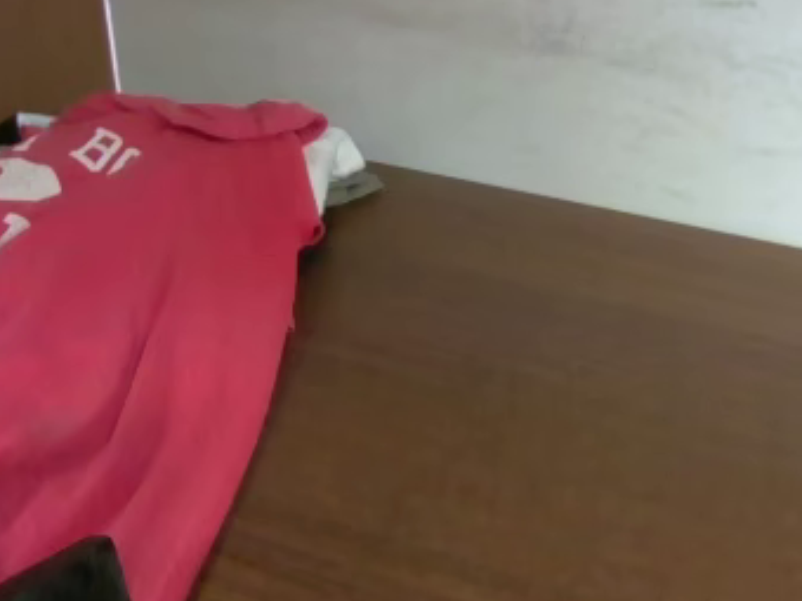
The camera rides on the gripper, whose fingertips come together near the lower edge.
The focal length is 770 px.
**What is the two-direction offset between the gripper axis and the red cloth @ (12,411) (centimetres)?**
It's 20.3 cm to the left and 10.6 cm down in the gripper's frame.

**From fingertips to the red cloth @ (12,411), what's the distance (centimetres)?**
It's 29.8 cm.

